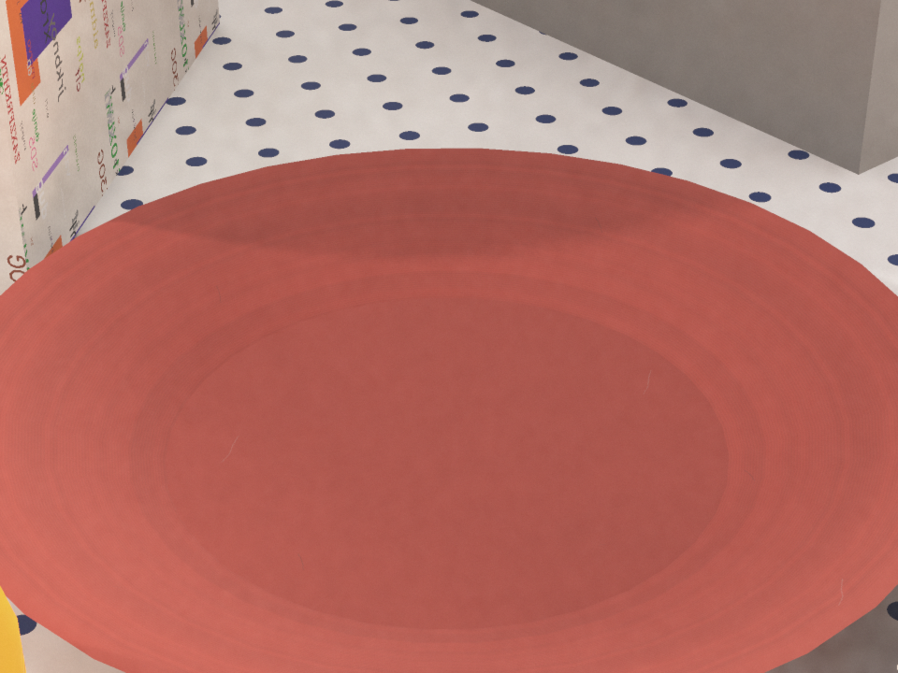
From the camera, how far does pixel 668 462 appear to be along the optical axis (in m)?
0.342

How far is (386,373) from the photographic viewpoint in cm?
36.7

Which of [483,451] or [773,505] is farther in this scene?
[483,451]

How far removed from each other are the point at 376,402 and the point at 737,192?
12.6 cm

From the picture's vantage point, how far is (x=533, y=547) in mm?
321

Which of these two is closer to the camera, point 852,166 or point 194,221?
point 194,221

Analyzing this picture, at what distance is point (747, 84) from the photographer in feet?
1.528

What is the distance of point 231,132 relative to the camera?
0.468 metres

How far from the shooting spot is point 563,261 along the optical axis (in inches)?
15.52

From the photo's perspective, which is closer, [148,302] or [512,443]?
[512,443]

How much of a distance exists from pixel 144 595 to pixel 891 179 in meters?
0.230

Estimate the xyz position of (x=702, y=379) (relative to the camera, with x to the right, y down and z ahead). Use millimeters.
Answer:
(50, 9, 363)

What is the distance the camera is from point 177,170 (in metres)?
0.450

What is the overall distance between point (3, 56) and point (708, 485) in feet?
0.538

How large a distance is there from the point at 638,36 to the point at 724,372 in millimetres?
155

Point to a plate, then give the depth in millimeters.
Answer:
[448,425], 352 millimeters

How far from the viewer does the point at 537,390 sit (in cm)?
36.2

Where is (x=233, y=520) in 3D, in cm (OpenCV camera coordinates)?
(-3.8, 3.3, 32.7)
